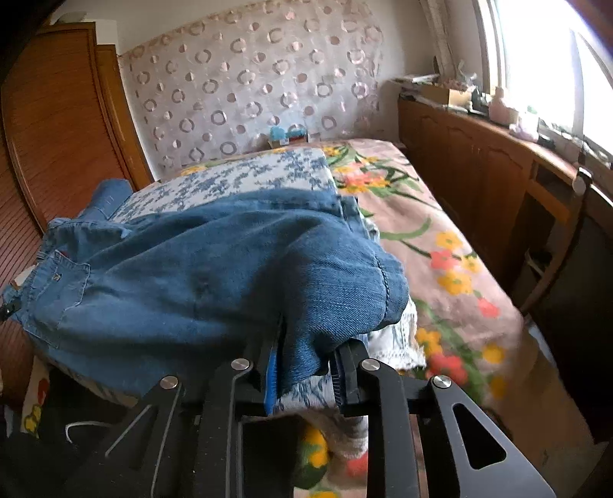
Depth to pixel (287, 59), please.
144.7 cm
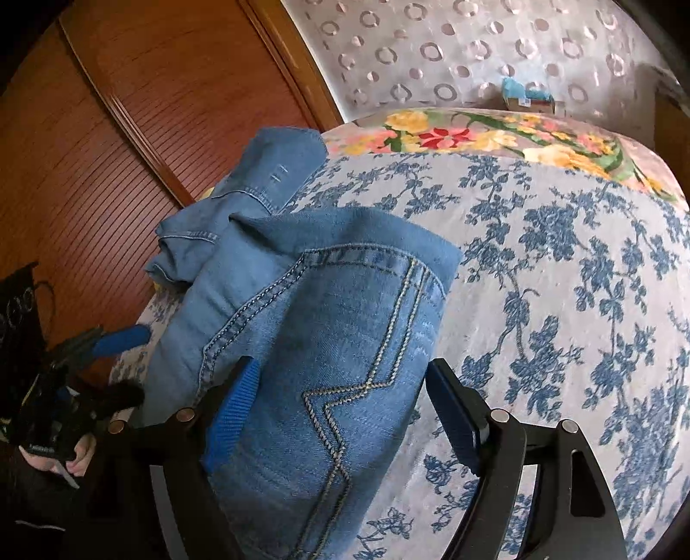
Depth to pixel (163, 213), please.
68.0 cm
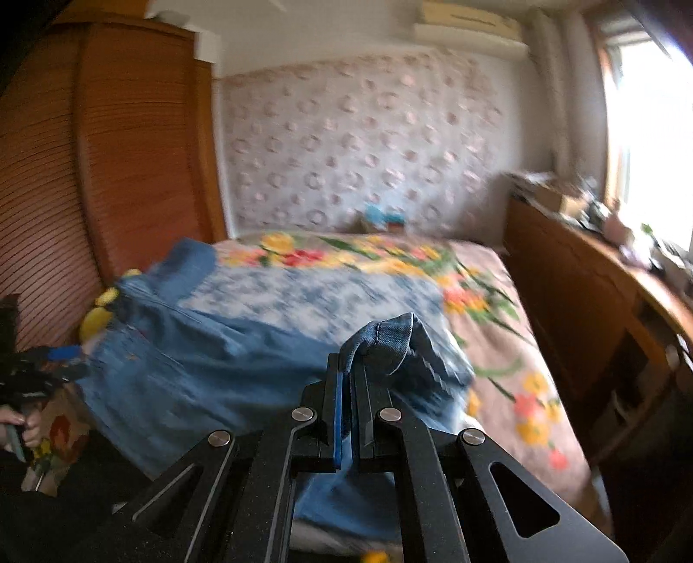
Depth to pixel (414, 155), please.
184.4 cm
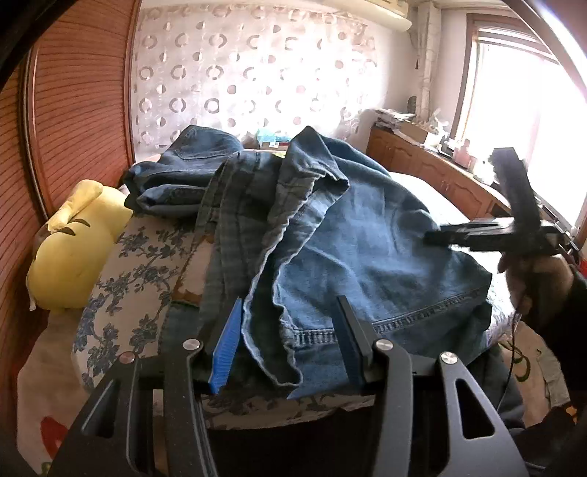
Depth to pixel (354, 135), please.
210.5 cm
